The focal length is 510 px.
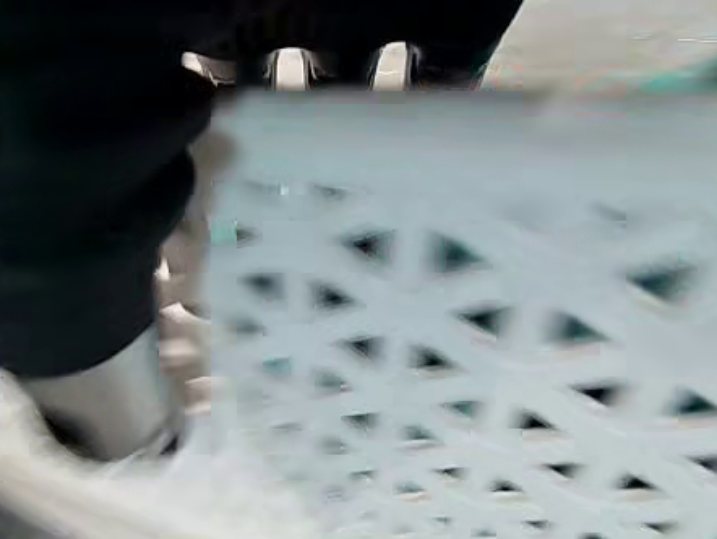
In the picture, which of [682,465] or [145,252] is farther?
[682,465]

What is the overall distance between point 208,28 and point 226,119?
0.03 m

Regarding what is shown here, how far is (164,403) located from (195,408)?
0.02 metres

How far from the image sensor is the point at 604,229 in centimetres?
8.3

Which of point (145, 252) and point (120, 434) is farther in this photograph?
point (120, 434)

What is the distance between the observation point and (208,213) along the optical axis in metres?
0.10

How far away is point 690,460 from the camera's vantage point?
99mm

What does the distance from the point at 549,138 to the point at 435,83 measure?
23mm

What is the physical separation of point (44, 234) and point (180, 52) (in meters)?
0.03

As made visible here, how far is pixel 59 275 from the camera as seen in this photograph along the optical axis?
63 mm

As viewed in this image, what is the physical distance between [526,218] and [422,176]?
1.7cm

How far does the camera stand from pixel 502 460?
0.11m

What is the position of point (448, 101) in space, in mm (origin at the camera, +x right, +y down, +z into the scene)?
(13, -25, 84)

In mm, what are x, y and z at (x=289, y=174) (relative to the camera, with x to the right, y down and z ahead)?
(-12, -17, 92)

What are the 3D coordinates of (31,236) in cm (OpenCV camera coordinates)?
(-3.9, -0.4, 5.7)

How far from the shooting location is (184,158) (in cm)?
7.2

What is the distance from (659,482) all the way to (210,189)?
10.4 centimetres

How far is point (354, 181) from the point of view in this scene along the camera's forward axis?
9.1cm

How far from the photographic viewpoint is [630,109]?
0.08 meters

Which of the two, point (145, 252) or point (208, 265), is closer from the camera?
point (145, 252)

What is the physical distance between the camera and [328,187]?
9.2cm
